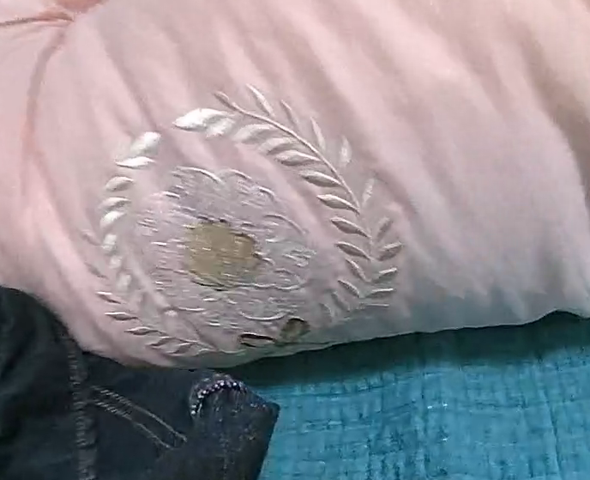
Input: hey which is further back, point x=439, y=422 or point x=296, y=154
Use a full sentence.
Output: As for point x=439, y=422 and point x=296, y=154, the farther away is point x=439, y=422.
Input: What is the true 3D distance from point x=526, y=372 to point x=376, y=287? Use a full sentence.
Output: The segment joining point x=526, y=372 and point x=376, y=287 has a length of 0.108 m.
Input: What's the 3D distance point x=283, y=159 to point x=439, y=422? Use a full sentence.
Output: Measured in 3D, the distance from point x=283, y=159 to point x=439, y=422 is 0.139 m.
Input: Estimate the true distance between point x=296, y=154 and point x=557, y=191. Use a full sentence.
Output: The real-world distance between point x=296, y=154 and point x=557, y=191 is approximately 0.086 m.
Input: Farther one, point x=376, y=287 or point x=526, y=372? Use a full sentence.
Output: Looking at point x=376, y=287 and point x=526, y=372, the one further back is point x=526, y=372.
